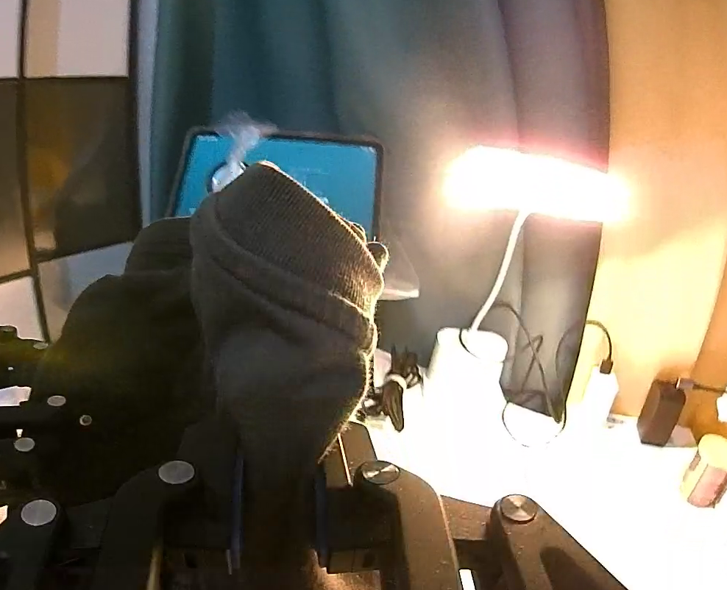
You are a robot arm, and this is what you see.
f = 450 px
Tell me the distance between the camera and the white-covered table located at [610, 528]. 0.34 m
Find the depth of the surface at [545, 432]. 0.49 m
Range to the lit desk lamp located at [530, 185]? 0.35 m
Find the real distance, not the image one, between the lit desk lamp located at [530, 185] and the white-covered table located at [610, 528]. 0.32 m
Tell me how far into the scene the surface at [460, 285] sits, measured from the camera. 0.54 m
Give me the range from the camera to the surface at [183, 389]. 0.13 m
